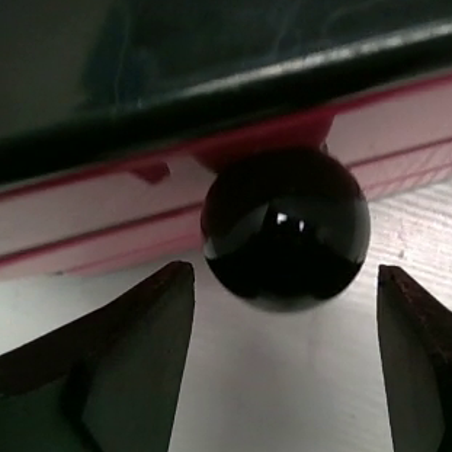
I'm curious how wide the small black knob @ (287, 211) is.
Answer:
29 mm
